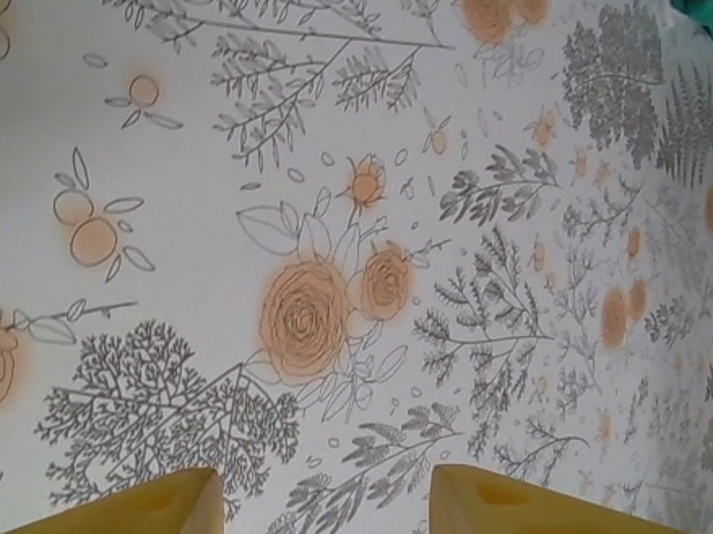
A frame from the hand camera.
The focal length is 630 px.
Question: What's the camera's distance to the spot at pixel (163, 526)?
Answer: 7 cm

Question: What's the camera's distance to the spot at pixel (265, 528)?
Answer: 20 cm

Question: What's the camera's distance to the spot at pixel (481, 148)?
Answer: 28 cm

